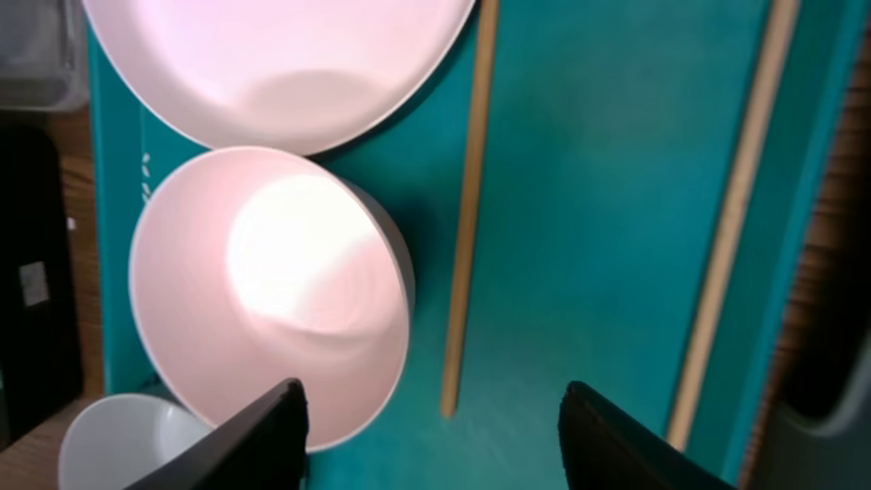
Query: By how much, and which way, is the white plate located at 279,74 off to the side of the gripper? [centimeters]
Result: Left: 7.0 centimeters
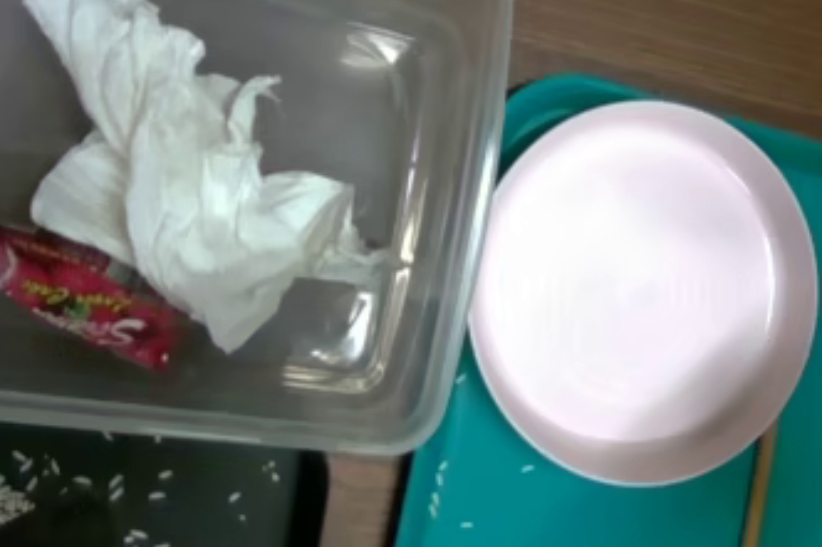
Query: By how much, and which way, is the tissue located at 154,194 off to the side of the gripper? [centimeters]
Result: Left: 13.3 centimeters
